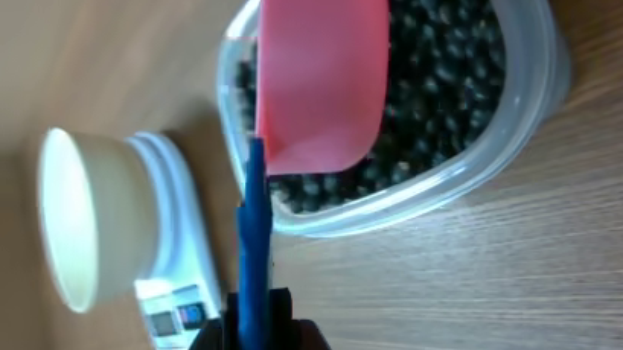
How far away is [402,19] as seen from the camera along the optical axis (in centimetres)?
21.4

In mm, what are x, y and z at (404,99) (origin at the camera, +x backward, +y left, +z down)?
(-217, -39, -33)

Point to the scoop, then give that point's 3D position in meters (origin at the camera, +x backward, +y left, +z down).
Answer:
(319,58), at (-0.129, -0.002, -0.030)

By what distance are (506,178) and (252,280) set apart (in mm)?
176

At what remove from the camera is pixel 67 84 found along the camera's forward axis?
725mm

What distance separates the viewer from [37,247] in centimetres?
103.5

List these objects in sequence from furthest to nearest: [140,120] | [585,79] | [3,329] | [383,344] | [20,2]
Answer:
[3,329] > [20,2] > [140,120] > [383,344] > [585,79]

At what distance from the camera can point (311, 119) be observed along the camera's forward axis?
13.3 cm

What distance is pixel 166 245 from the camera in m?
0.425

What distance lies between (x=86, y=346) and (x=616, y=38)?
33.78 inches

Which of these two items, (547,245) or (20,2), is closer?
(547,245)

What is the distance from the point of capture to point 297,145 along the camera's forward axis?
5.38 inches

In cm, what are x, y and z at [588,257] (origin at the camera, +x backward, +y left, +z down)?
(-20.9, -11.1, 3.3)

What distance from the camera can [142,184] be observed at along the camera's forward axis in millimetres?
410

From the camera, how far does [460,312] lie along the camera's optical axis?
10.09 inches

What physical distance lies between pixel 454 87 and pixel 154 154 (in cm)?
30.3

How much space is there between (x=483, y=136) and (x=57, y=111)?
0.792 m

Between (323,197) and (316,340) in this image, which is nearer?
(316,340)
